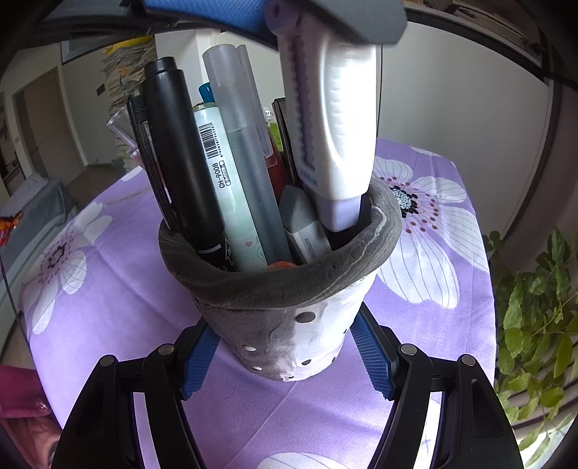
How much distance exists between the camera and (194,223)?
2.40 inches

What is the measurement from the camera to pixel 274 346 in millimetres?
71

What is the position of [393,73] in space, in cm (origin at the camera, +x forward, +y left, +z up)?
(38.8, -26.9, 43.9)

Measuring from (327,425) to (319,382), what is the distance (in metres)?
0.027

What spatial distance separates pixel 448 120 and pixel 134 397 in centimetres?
74.6

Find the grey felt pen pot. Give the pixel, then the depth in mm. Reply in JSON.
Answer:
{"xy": [289, 285], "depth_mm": 48}

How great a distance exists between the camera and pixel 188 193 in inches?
2.22

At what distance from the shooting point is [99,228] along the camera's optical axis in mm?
228

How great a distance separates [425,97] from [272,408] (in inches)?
26.10

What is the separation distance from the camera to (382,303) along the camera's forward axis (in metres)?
0.142

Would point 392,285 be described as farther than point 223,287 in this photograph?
Yes

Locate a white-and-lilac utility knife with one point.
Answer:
(332, 119)

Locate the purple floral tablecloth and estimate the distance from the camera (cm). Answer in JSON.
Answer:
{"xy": [108, 289], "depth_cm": 15.9}

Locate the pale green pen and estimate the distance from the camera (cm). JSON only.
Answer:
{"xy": [224, 188], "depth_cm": 6.6}

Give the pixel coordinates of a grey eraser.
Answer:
(303, 224)

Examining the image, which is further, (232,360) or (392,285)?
(392,285)

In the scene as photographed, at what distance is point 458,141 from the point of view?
1.381 feet

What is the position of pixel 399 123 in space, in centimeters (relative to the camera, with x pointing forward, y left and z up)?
(48.2, -30.4, 33.4)

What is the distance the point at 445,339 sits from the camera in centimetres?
11.5

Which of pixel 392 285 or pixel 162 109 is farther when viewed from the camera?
pixel 392 285

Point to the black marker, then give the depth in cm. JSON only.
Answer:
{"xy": [181, 155], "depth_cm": 5.1}

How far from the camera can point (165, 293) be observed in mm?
157

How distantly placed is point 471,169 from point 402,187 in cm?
46.7
